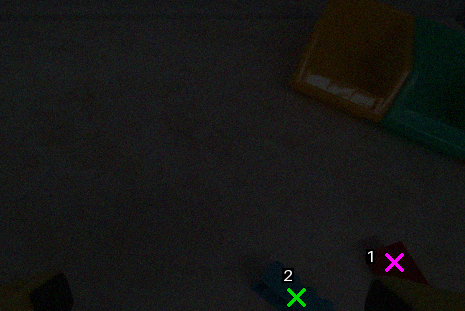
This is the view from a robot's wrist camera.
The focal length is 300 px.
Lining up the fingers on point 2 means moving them 62 millimeters to the right and 113 millimeters down.
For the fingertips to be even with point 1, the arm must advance 148 millimeters.
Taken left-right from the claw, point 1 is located 165 millimeters to the right.
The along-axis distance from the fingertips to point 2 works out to 101 millimeters.
